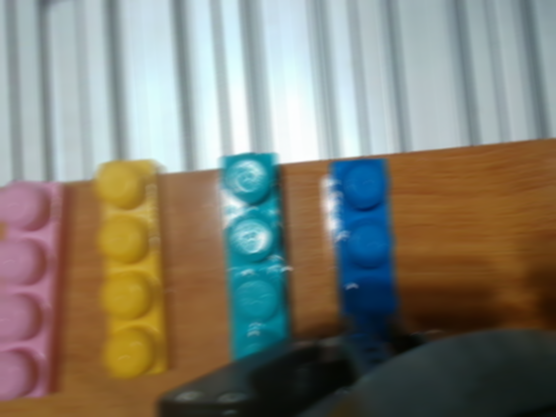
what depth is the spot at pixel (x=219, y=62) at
~13.6 inches
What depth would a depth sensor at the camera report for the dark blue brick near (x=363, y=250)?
~10.9 inches
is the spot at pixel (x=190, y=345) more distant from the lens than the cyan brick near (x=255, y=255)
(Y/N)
Y
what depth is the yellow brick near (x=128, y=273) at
~11.7 inches
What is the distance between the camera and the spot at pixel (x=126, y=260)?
~11.7 inches
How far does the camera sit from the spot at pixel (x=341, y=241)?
~11.5 inches
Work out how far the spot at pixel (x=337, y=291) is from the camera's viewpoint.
~12.9 inches
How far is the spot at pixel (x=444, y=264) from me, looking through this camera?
~12.9 inches
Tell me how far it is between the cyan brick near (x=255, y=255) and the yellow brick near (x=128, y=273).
~3.0 inches
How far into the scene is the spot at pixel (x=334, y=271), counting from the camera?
~12.9 inches
